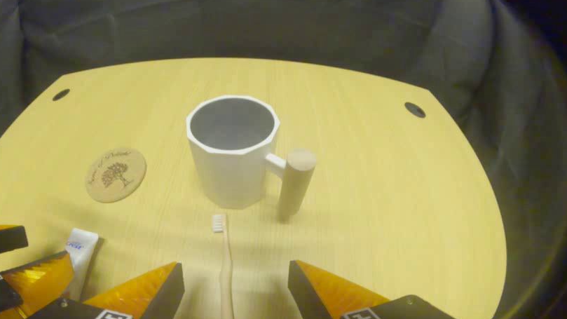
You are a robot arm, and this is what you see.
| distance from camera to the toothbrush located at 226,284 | 180 millimetres |
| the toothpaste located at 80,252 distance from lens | 140 millimetres |
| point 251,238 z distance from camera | 218 millimetres |
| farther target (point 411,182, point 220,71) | point 220,71 |
